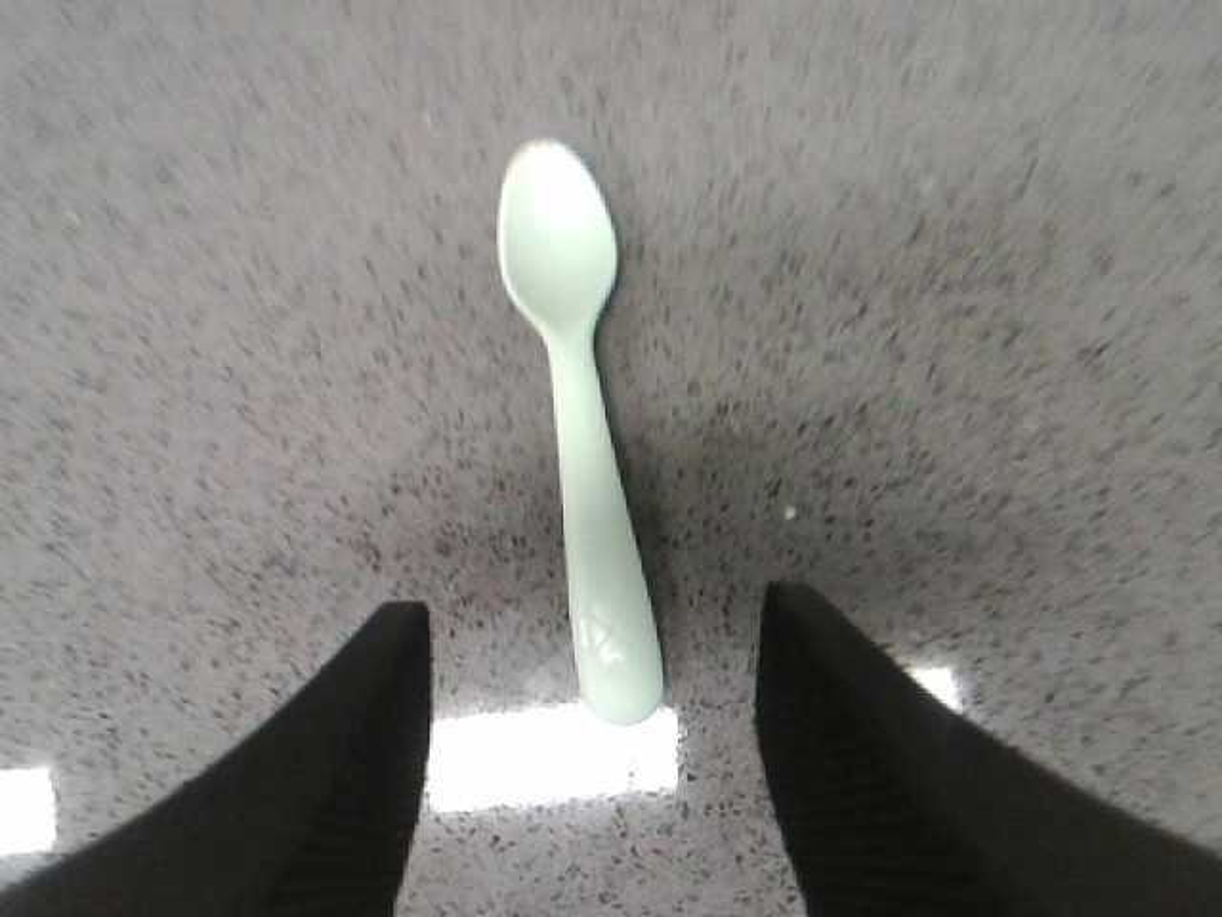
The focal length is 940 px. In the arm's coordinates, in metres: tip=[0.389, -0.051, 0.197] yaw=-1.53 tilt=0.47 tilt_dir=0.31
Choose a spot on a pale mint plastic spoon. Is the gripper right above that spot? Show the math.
Pale mint plastic spoon: pixel (554, 220)
Where the gripper would land: (644, 574)
Error right in the picture ≈ -0.026 m
Error up in the picture ≈ 0.097 m
Picture right, in the arm's axes = (cos(yaw), sin(yaw)) = (cos(-1.53), sin(-1.53)) = (0.041, -0.999)
Picture up, in the arm's axes = (-sin(yaw), cos(yaw)) = (0.999, 0.041)
Move = error right × picture right + error up × picture up = -0.026 × (0.041, -0.999) + 0.097 × (0.999, 0.041) = (0.096, 0.030) m
Target = tip + move = (0.389, -0.051) + (0.096, 0.030) = (0.485, -0.021) m
Length of the move = √(0.096² + 0.030²) = 0.101 m
Lined up (within 0.02 m)? 0.101 ≥ 0.02, so no
